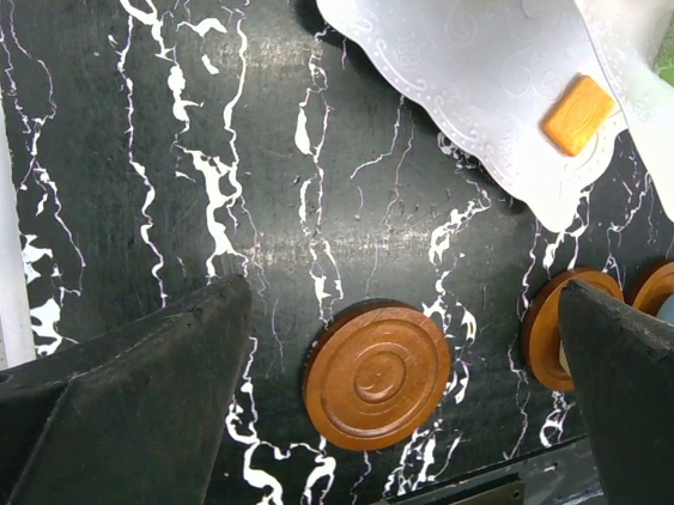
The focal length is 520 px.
tool tip to the square yellow biscuit at (577, 116) (inches)	11
measured fingertip distance to the brown round coaster at (380, 364) (inches)	9
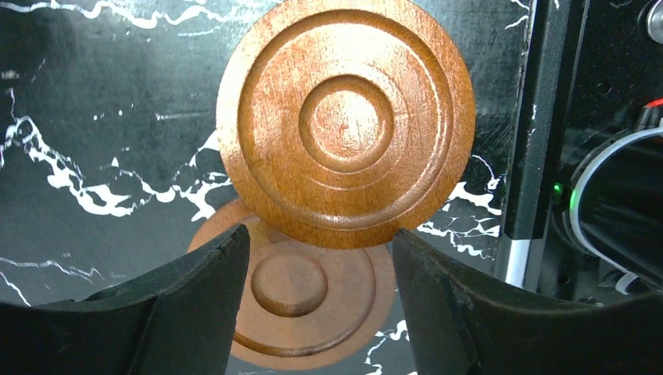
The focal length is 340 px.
tool tip to the brown round coaster at (346, 101) (inches)	2
